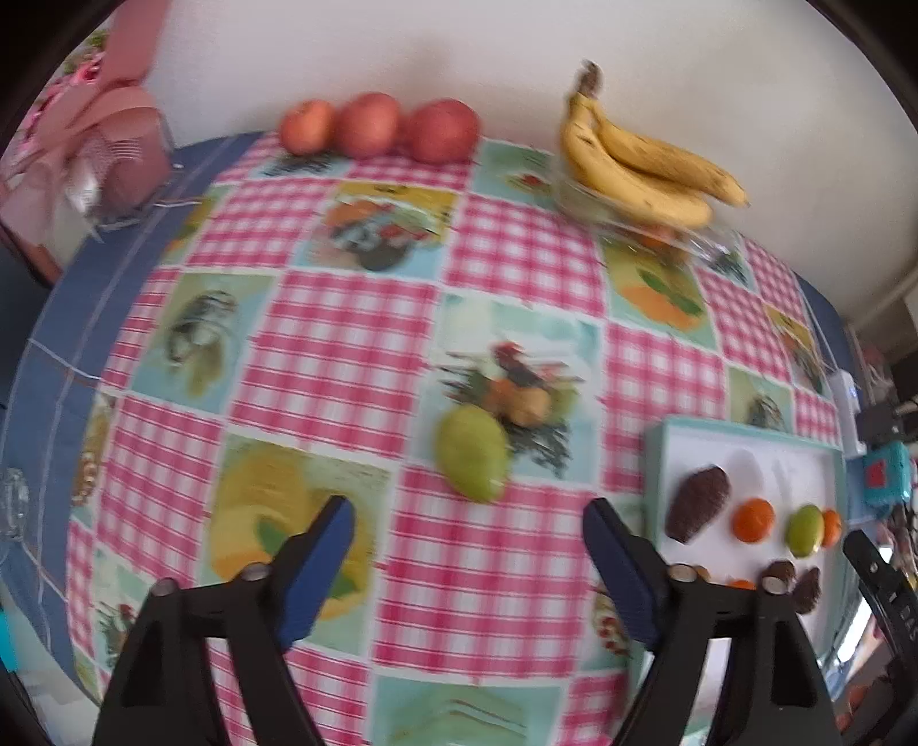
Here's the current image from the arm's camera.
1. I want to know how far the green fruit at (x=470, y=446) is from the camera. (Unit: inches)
about 6.9 inches
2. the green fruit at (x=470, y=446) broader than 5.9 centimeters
no
